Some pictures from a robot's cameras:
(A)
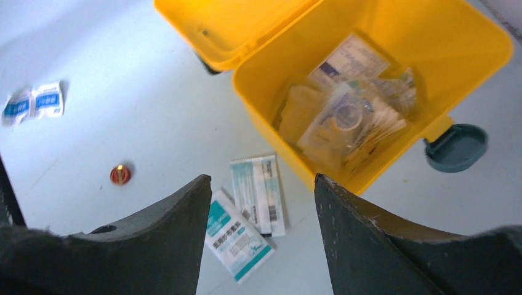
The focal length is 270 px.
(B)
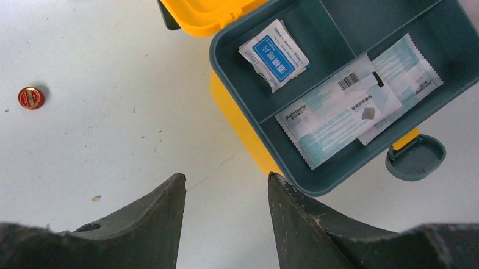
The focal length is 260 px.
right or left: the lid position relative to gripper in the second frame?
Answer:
Right
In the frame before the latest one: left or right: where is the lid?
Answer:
Right
